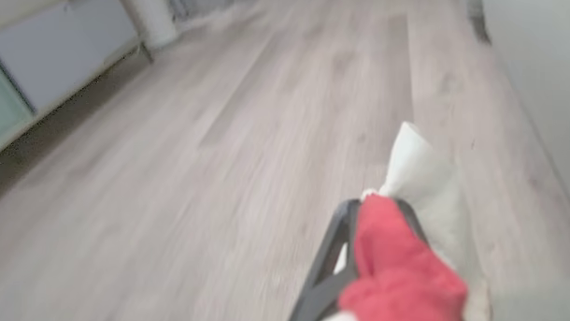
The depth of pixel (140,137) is 1.869 m.
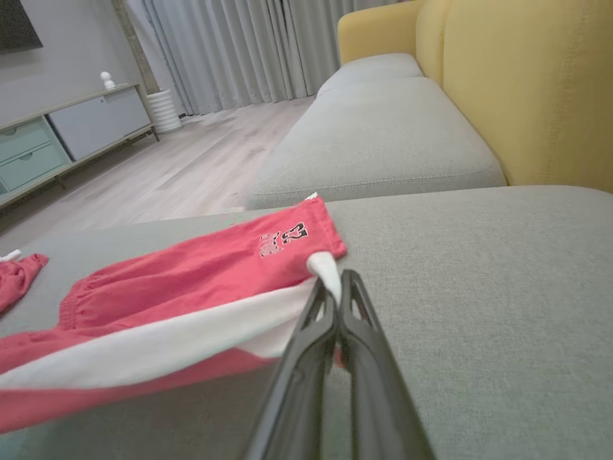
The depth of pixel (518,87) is 0.575 m.
